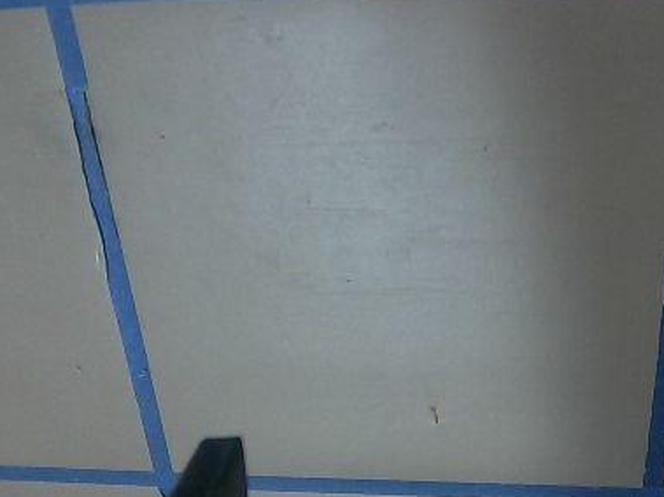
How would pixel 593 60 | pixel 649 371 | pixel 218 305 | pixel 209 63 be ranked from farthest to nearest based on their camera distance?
pixel 218 305
pixel 649 371
pixel 209 63
pixel 593 60

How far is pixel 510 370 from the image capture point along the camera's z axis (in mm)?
352

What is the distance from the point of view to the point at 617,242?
317mm

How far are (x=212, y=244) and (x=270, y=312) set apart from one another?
0.127 feet

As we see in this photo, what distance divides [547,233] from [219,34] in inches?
5.79

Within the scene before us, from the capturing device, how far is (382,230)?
33.4cm

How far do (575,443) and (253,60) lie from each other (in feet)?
0.717

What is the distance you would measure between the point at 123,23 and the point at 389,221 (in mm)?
125

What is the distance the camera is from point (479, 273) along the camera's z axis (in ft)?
1.097

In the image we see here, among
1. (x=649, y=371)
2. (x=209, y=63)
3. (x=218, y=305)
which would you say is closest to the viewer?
(x=209, y=63)

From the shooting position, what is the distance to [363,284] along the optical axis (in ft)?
1.139

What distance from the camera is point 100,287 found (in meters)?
0.375

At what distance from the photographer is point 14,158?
35.4cm

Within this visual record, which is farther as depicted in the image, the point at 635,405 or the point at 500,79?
the point at 635,405

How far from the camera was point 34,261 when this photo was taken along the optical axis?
0.376 meters

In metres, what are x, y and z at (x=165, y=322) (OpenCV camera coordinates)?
(-0.073, 0.033, 0.377)

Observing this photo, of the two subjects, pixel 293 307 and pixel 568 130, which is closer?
pixel 568 130

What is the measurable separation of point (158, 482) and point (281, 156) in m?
0.192

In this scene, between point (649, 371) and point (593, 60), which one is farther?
point (649, 371)

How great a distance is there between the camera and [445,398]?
366 mm

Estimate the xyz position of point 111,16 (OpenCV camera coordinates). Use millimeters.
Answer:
(-82, -87, 318)

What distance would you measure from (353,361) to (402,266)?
0.054 m

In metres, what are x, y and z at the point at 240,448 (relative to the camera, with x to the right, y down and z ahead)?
(-0.015, 0.034, 0.142)
